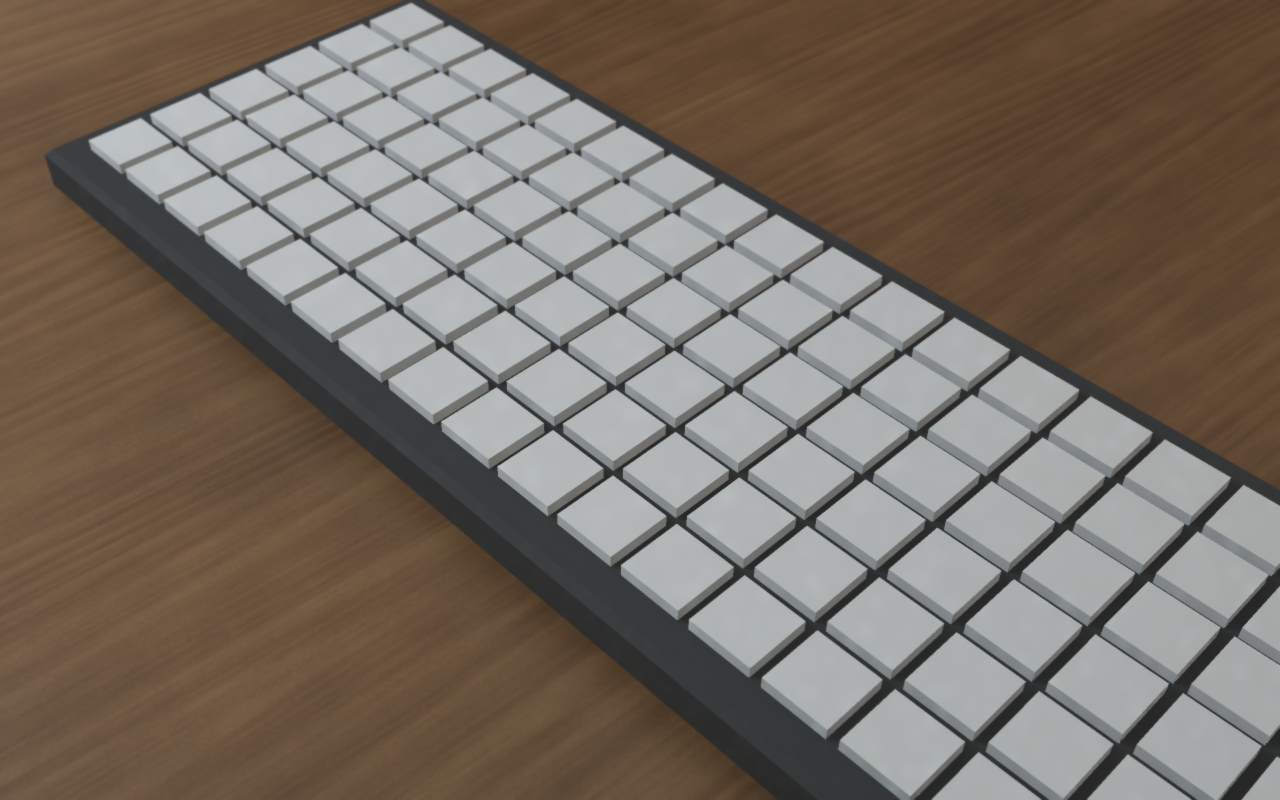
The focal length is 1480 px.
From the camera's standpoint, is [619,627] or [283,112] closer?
[619,627]

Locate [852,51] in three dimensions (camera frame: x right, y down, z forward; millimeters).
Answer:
(68, -112, 475)

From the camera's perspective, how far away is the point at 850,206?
41.4 centimetres

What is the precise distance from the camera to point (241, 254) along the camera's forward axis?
0.37 m

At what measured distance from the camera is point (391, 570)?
31.6 centimetres

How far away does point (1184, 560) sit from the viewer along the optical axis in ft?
0.98

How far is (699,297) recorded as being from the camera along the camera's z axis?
357mm

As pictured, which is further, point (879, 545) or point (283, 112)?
point (283, 112)

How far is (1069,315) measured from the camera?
0.38 meters

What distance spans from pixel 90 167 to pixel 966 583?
0.26m

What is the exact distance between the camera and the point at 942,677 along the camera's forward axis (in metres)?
0.28

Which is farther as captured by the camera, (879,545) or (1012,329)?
(1012,329)

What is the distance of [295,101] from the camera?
16.46 inches

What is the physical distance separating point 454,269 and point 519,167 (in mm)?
43

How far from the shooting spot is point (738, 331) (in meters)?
0.35

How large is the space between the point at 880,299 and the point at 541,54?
16.8 centimetres

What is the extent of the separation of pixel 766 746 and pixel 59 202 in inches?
10.24

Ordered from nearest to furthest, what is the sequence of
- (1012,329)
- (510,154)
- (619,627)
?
(619,627) → (1012,329) → (510,154)

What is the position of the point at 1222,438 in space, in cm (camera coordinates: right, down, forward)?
(13.8, 0.9, 34.9)

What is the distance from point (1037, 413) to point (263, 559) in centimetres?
17.3

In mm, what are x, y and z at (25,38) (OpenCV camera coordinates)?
(-197, -116, 474)

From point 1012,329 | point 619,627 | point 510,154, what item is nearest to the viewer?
point 619,627

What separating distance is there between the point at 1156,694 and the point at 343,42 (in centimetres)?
29.7
